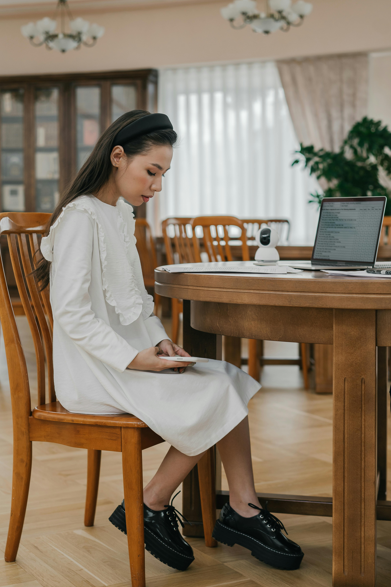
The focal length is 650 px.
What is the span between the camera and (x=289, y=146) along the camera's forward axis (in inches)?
257

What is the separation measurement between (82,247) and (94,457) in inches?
24.3

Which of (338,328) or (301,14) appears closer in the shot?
(338,328)

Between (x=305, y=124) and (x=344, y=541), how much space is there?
5577 millimetres

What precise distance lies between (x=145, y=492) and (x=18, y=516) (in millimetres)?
288

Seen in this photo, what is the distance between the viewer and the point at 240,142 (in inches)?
262

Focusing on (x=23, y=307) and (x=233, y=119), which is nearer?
(x=23, y=307)

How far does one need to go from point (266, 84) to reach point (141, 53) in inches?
51.6

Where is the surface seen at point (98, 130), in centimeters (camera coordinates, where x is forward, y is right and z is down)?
(666, -100, -166)

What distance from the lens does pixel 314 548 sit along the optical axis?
1.57 meters

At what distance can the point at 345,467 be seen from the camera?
126 cm

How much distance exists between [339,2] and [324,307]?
5.60 metres

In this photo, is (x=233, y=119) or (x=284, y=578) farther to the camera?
(x=233, y=119)

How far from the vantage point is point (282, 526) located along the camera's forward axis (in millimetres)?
1437

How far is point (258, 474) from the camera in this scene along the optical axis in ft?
6.86

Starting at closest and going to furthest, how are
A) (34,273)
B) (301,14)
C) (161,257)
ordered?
(34,273), (301,14), (161,257)

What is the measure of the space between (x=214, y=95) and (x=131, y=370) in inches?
228

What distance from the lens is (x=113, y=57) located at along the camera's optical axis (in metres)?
6.68

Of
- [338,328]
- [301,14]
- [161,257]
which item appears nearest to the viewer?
[338,328]

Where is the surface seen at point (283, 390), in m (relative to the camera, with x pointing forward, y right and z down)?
(3.36, 0.46, 0.50)

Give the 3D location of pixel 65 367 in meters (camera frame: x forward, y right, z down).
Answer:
(1.39, -0.28, 0.16)

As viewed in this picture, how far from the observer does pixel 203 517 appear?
1587mm

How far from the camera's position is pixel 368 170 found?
223 inches
